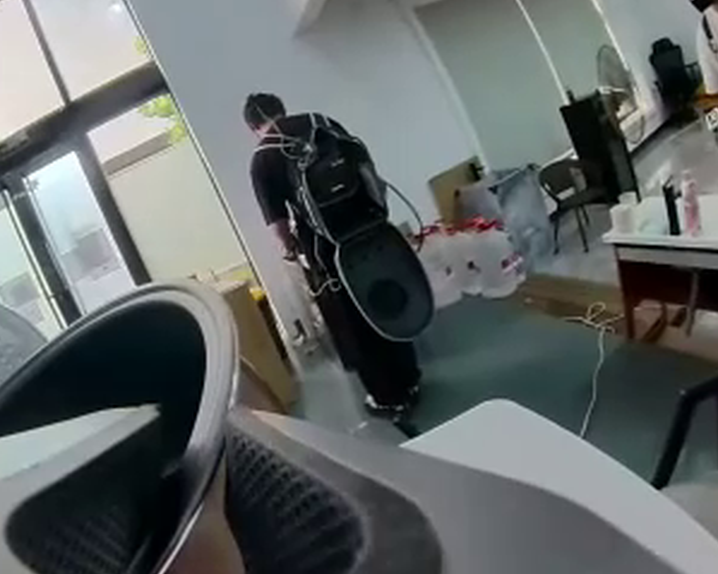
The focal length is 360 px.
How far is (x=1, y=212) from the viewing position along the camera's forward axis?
2.112 metres

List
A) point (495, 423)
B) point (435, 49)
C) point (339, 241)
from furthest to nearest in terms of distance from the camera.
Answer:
point (435, 49)
point (339, 241)
point (495, 423)

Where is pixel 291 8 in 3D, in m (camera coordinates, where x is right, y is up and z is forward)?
(-0.352, 2.195, 2.407)

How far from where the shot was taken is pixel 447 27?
3230mm

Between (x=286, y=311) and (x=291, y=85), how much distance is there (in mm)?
1893

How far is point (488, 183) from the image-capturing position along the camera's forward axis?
3.123m

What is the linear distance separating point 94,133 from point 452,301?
3244 mm

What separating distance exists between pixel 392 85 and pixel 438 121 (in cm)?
53.2

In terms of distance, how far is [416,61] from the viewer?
313.5 cm

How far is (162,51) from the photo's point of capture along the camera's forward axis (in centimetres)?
230.4

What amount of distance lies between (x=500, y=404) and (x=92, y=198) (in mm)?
3244

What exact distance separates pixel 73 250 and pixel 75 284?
318 millimetres

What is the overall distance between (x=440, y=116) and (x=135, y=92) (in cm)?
279.2

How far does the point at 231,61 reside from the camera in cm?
252.1

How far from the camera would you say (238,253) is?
9.991 ft

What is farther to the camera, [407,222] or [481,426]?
[407,222]

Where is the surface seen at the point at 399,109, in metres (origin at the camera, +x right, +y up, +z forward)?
(0.439, 1.526, 3.135)

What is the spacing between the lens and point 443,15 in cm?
319.7

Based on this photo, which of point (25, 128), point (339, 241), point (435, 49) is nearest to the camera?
point (339, 241)

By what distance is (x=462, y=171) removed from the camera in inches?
134.41

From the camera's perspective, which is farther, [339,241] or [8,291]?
[8,291]

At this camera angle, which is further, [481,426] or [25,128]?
[25,128]

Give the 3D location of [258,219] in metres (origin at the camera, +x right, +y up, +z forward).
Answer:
(-0.784, 0.538, 2.822)
